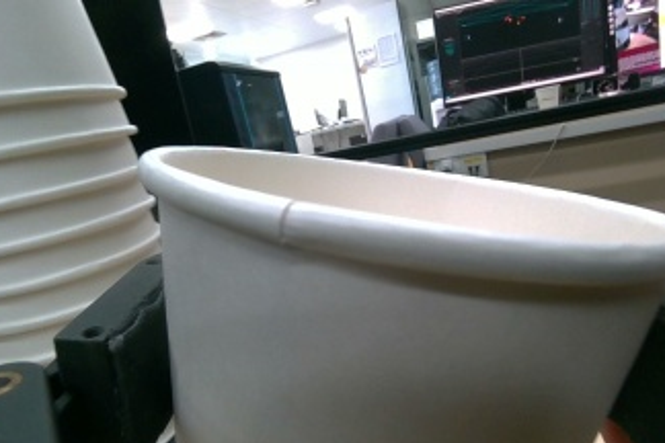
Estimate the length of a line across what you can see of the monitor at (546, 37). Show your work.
True size ≈ 63.9 cm
Edge pixels: (437, 56), (612, 27)
Size in pixels = √((612 - 437)² + (56 - 27)²) = 177 px
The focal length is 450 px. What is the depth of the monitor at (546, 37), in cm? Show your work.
Depth = focal length · true size / size in pixels = 450 · 63.9 / 177 = 162.5 cm
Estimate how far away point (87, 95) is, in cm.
16.5
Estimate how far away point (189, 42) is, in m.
4.370
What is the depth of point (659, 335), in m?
0.067
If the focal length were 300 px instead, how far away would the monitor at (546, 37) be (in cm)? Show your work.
Depth = focal length · true size / size in pixels = 300 · 63.9 / 177 = 108.3 cm
